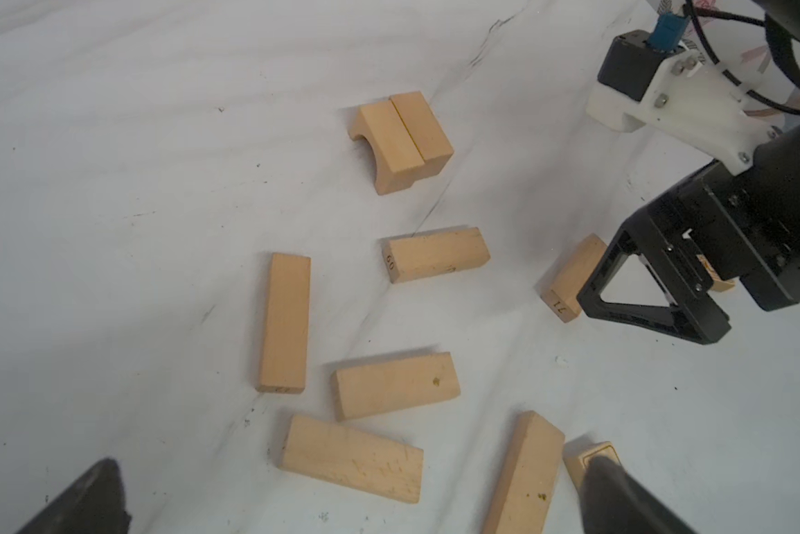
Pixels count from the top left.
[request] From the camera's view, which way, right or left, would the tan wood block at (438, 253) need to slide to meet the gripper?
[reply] Left.
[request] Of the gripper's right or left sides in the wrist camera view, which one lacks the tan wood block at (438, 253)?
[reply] Left.
